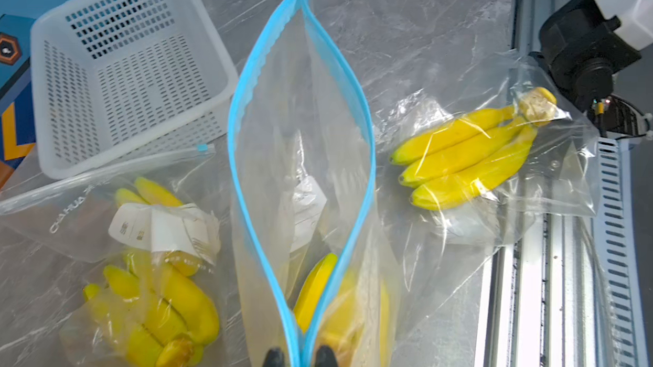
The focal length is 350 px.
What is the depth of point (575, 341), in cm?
36.0
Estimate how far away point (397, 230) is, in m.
0.44
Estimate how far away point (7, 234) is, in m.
0.52
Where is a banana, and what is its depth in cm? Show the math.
Pixel: (454, 189)
Endpoints: (420, 207), (532, 144)
Apparent span = sqrt((532 - 420)^2 + (207 - 144)^2) = 129 px
Actual span ≈ 15.5 cm
Distance from the camera = focal length * actual span / apparent span = 350 * 15.5 / 129 = 42.1 cm
